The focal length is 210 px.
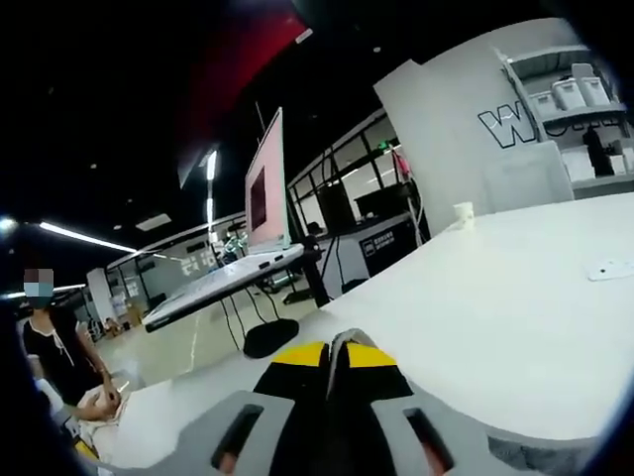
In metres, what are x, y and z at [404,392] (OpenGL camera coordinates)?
(0.027, -0.052, -0.059)

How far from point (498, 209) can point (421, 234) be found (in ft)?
5.847

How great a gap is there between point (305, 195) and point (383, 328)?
5164 mm

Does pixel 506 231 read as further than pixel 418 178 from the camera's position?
No

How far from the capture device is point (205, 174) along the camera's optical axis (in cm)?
321.6

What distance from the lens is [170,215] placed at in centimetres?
400.5

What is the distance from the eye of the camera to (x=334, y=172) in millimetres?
4295

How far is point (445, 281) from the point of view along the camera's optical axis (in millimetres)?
311

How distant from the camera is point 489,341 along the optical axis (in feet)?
0.460

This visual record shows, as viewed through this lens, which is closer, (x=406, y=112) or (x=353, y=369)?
(x=353, y=369)

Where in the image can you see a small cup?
(462, 213)

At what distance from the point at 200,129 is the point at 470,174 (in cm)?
236.6

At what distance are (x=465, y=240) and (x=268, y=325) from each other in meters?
0.514

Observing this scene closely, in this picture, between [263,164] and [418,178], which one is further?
[418,178]

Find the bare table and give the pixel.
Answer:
(515, 316)

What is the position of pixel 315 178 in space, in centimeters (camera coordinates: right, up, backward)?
(-33.2, 168.4, -484.4)

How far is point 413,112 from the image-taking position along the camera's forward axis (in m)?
1.970

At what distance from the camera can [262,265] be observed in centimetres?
26.8

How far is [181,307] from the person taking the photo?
21.1cm
